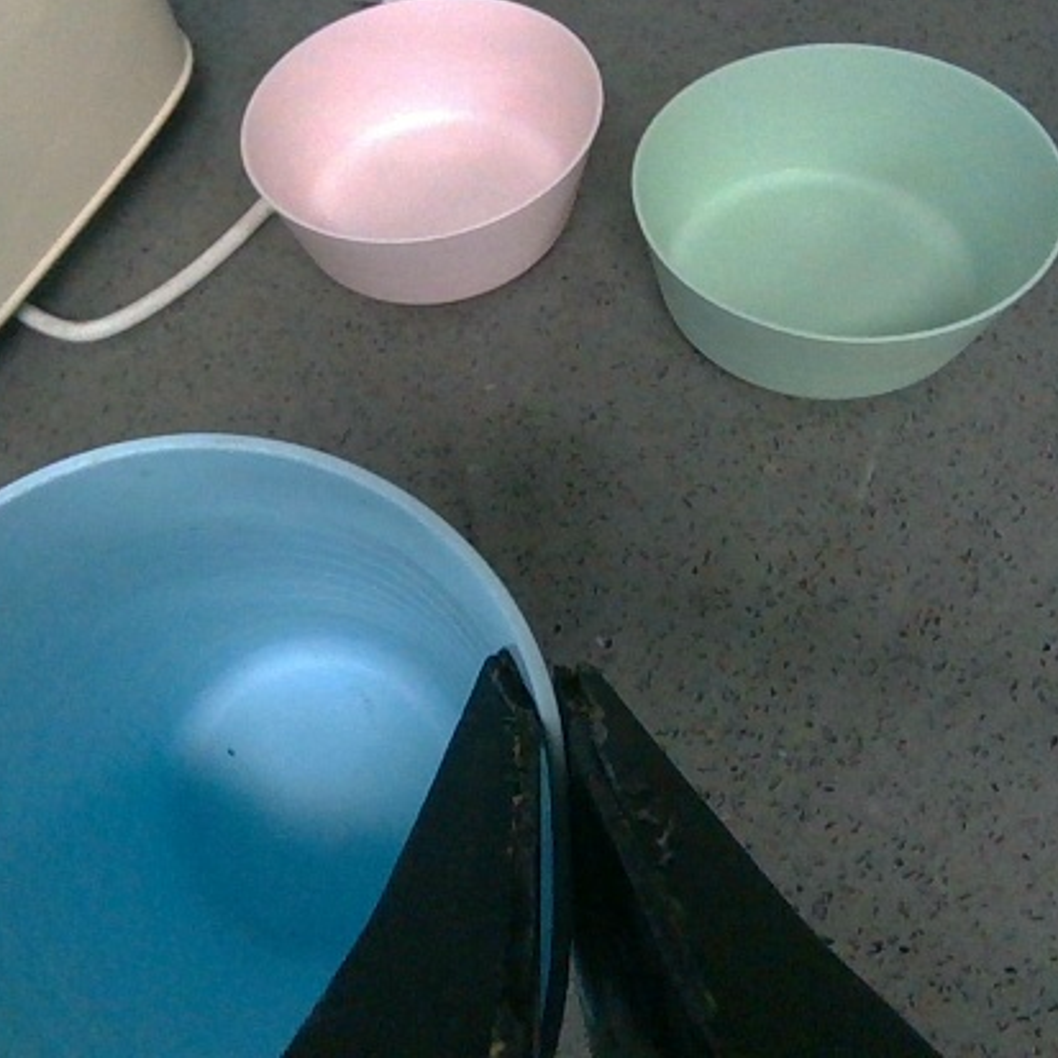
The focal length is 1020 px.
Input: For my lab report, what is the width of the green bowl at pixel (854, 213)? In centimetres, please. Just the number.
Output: 11.7
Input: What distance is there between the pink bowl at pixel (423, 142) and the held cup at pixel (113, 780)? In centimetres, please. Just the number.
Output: 28.7
